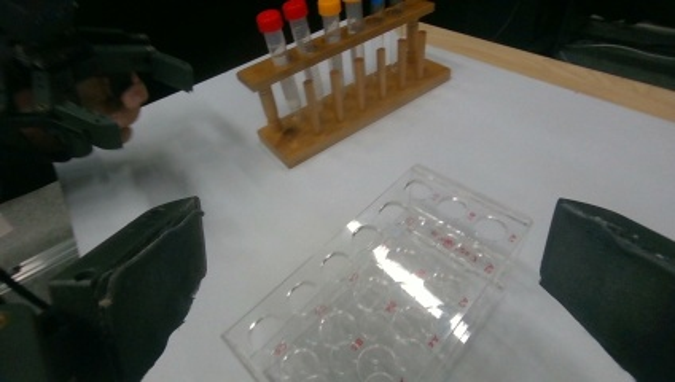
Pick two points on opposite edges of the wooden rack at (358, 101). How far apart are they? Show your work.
Actual size: about 19.0 cm
Edge pixels: (268, 117), (424, 52)
Size in the image = sqrt((424 - 268)^2 + (117 - 52)^2) = 169 px
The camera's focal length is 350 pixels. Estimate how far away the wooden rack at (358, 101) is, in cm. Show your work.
Distance from the camera = focal length * actual size / size in the image = 350 * 19.0 / 169 = 39.3 cm
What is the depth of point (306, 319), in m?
0.168
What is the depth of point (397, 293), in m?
0.173
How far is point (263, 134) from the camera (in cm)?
37.7
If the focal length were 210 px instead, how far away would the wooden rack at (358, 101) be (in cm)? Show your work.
Distance from the camera = focal length * actual size / size in the image = 210 * 19.0 / 169 = 23.6 cm
